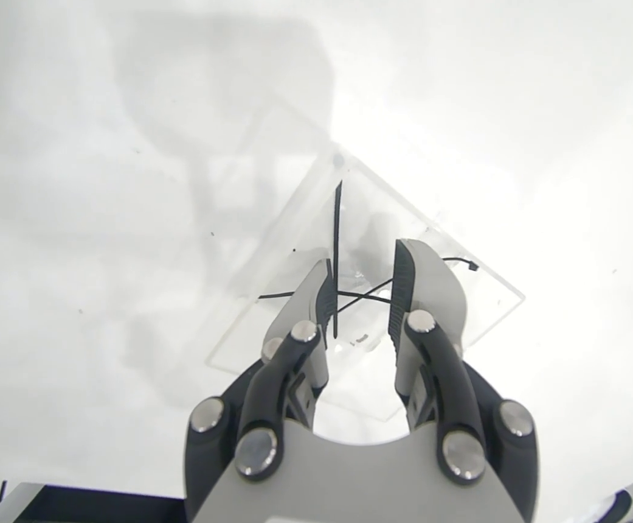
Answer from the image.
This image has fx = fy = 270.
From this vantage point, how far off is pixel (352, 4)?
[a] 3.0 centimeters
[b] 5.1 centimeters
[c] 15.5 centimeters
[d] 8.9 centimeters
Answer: [d]
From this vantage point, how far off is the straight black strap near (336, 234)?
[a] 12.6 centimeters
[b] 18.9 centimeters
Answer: [a]
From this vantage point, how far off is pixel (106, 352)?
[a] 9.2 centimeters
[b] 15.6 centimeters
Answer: [b]
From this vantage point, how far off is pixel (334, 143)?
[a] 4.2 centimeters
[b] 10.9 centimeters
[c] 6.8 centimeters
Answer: [b]
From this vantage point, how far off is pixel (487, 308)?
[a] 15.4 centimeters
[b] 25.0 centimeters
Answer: [a]
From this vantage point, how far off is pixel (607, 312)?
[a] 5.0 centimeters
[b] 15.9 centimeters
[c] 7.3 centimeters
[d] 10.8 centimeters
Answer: [b]
